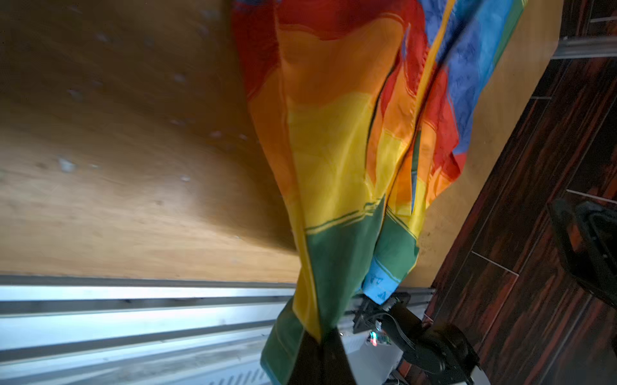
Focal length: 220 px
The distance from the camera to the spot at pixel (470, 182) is 52.9 cm.
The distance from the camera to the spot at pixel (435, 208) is 44.6 cm.
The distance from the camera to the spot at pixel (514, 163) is 58.5 cm.
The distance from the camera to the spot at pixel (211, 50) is 13.2 cm.
